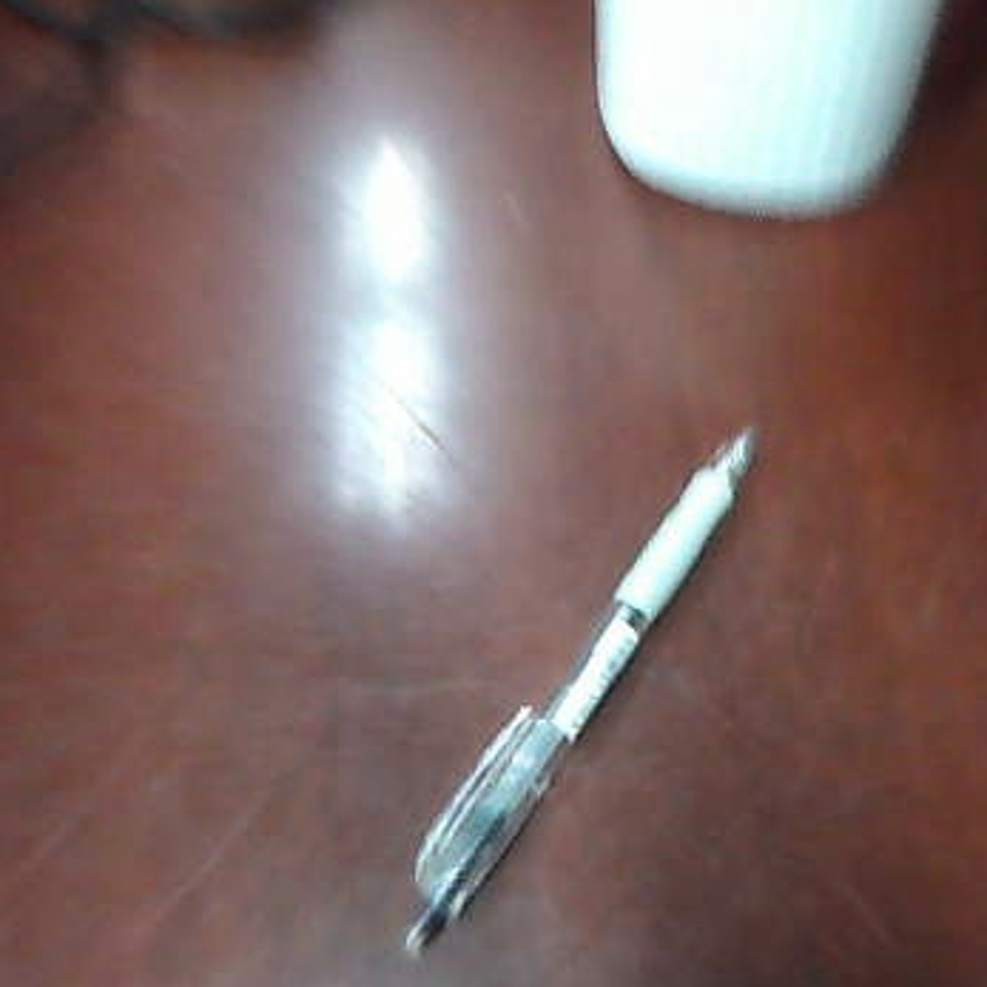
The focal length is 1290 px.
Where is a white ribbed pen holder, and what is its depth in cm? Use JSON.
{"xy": [766, 29], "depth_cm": 30.8}
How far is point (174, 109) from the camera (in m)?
0.389
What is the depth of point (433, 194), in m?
0.370
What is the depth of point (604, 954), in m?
0.268
